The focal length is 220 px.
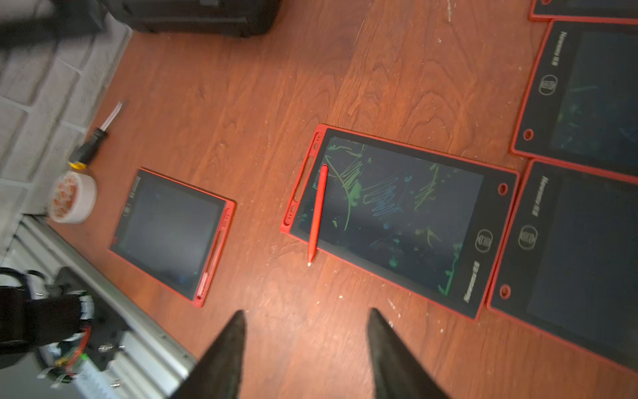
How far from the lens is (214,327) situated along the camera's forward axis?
296 mm

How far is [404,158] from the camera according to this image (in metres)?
0.259

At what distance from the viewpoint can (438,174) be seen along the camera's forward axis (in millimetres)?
245

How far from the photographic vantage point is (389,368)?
7.8cm

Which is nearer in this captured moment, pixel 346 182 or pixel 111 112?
pixel 346 182

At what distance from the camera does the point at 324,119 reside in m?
0.299

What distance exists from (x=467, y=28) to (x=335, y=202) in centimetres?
24.7

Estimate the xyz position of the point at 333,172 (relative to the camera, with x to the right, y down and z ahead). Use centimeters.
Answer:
(2.8, -2.9, 28.1)

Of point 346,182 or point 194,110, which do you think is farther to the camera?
point 194,110

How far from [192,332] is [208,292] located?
0.054m

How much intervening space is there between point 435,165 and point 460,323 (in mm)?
150

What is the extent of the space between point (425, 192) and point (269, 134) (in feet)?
0.706

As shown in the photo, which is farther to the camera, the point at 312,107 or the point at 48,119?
the point at 48,119

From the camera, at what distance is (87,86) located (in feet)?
1.633

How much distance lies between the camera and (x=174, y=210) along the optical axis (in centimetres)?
35.1

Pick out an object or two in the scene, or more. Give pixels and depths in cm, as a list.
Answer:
- stylus [316, 214]: 27.6 cm
- writing tablet [397, 214]: 25.0 cm

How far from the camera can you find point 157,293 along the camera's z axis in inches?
13.16

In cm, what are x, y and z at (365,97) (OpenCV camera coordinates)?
(7.0, -11.9, 28.7)
